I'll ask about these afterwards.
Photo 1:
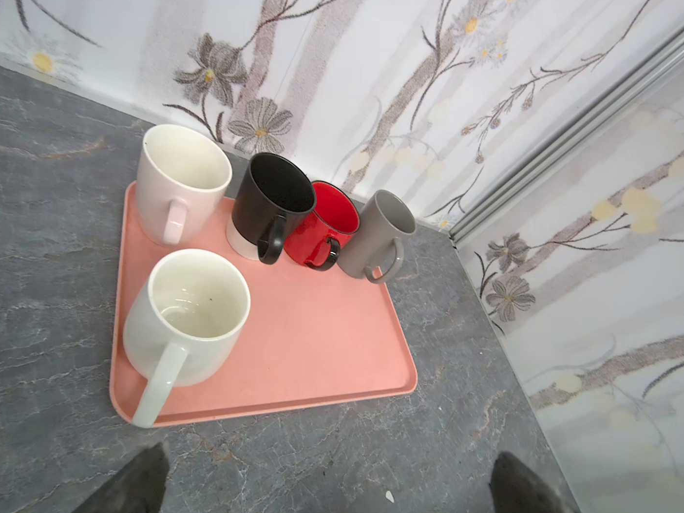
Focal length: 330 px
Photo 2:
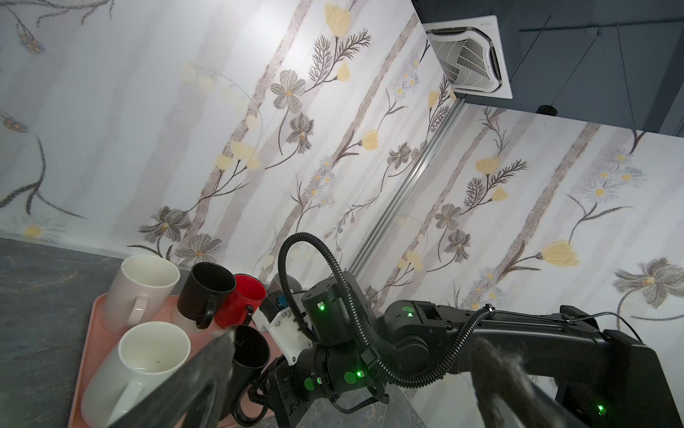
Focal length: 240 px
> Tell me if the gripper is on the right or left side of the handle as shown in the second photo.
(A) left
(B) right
(B)
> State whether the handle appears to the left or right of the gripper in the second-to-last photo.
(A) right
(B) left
(B)
